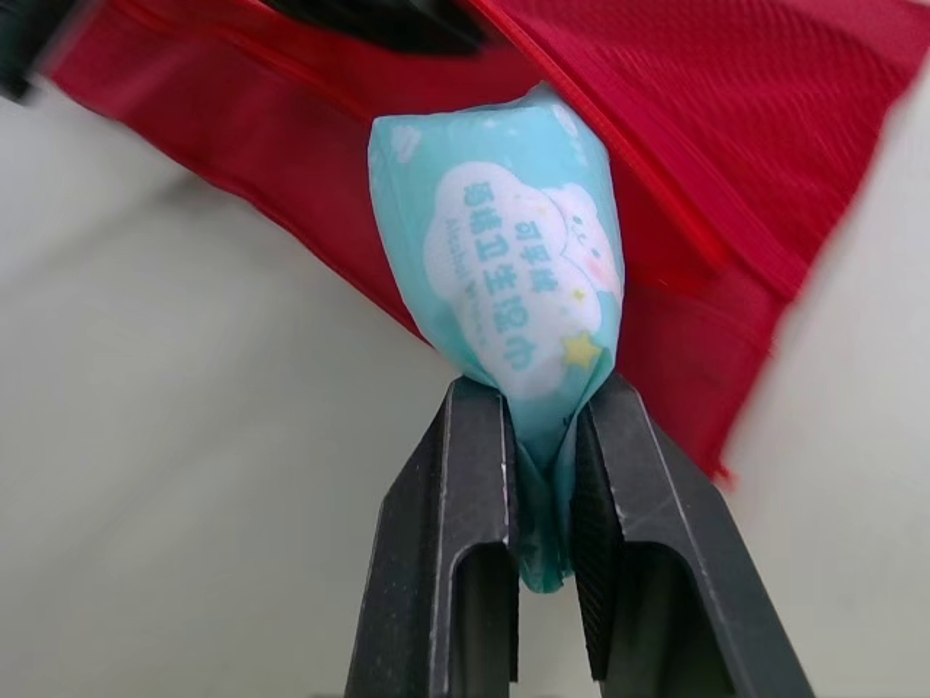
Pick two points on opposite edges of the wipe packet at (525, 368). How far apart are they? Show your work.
True size ≈ 7.2 cm
Edge pixels: (476, 108), (565, 576)
Apparent size = √((565 - 476)² + (576 - 108)²) = 476 px
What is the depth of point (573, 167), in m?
0.085
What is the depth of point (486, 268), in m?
0.074
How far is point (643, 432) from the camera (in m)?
0.068
